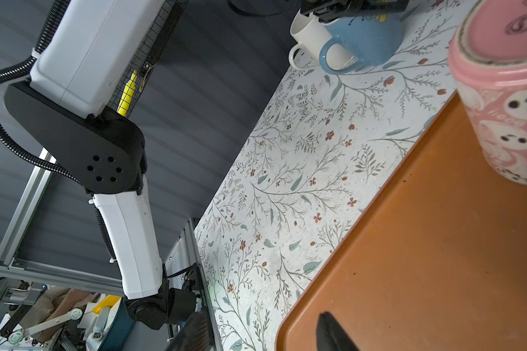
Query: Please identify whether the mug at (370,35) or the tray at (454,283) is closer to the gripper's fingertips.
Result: the tray
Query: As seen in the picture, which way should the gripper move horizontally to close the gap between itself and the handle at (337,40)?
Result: right
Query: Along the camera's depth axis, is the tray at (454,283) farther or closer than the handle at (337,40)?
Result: closer
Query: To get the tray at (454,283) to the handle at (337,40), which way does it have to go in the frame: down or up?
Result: up
